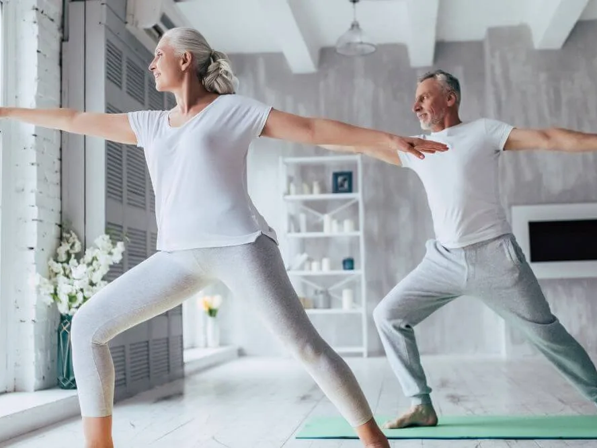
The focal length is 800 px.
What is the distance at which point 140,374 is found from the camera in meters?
4.92

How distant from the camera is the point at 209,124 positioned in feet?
6.96

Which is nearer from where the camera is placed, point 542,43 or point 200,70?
point 200,70

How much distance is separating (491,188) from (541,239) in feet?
16.0

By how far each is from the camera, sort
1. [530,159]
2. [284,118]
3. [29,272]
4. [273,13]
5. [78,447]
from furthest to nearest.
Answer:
[530,159], [273,13], [29,272], [78,447], [284,118]

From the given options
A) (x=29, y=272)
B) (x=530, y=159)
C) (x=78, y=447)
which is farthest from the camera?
(x=530, y=159)

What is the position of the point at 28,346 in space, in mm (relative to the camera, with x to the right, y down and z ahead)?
(-1379, 627, 4042)

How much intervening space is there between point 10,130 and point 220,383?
2199 mm

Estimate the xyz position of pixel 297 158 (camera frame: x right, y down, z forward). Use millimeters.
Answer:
(-11, -642, 7871)

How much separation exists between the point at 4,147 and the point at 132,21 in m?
1.42

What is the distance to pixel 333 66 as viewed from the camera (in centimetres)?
836

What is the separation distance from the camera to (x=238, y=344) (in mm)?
8285

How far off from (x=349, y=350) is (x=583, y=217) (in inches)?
99.8

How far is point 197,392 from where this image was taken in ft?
15.6

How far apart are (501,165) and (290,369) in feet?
9.66

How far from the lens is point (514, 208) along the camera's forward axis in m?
7.72

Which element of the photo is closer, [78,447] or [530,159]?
[78,447]

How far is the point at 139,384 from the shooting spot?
4874 millimetres

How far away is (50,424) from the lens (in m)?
3.51

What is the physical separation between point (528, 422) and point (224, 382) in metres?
2.57

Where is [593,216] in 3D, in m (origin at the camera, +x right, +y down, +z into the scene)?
(2.76, -0.07, 7.67)

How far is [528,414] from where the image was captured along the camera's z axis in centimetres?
362

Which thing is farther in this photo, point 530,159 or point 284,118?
point 530,159
